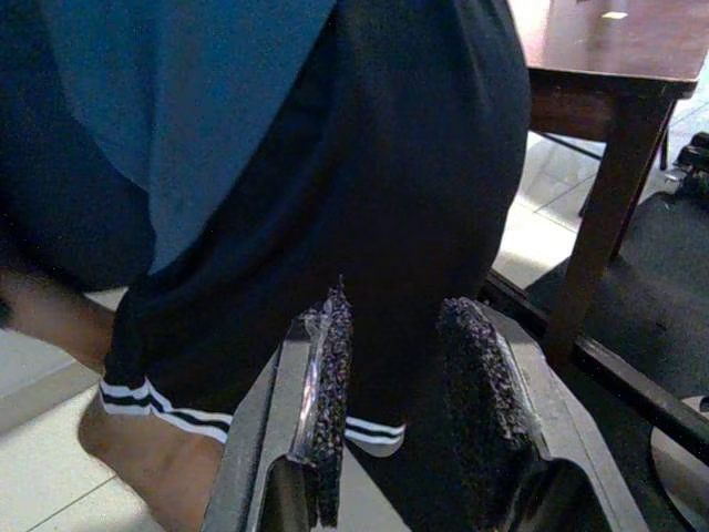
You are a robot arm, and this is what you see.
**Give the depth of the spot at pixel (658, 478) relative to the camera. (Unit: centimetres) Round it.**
73 cm.

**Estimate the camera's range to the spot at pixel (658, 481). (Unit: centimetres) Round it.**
73 cm.

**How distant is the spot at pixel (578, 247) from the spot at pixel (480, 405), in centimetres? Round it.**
52 cm.

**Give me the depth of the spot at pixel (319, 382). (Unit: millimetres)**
78 mm.

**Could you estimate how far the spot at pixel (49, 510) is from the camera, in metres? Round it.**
0.79 m.

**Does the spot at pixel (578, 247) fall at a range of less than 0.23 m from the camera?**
No.

